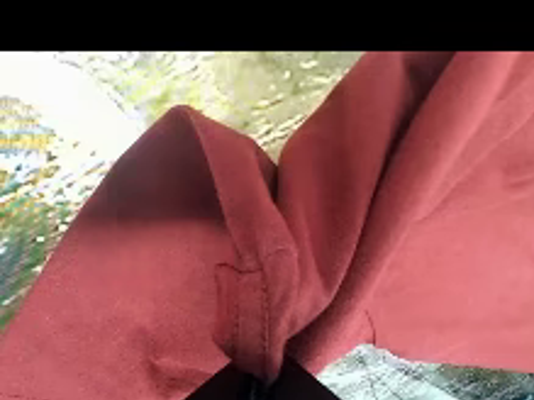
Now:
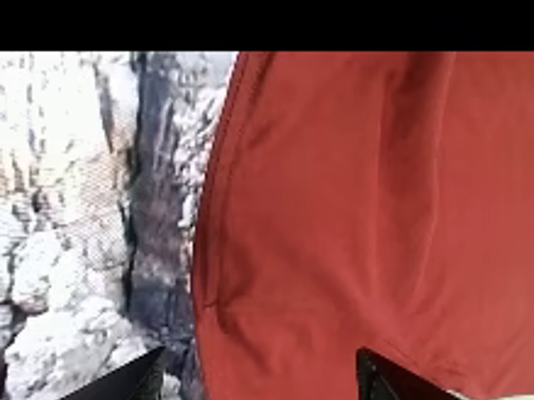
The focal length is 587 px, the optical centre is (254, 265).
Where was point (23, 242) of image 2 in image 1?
out of view
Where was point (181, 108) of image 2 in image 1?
out of view
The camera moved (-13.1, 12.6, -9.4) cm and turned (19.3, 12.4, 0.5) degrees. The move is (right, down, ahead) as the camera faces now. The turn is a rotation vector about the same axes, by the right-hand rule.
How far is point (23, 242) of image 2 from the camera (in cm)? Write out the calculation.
In image 1: out of view, so can't triangulate
Estimated depth: about 22.3 cm
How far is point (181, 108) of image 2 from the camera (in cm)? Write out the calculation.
In image 1: out of view, so can't triangulate
Estimated depth: about 24.3 cm
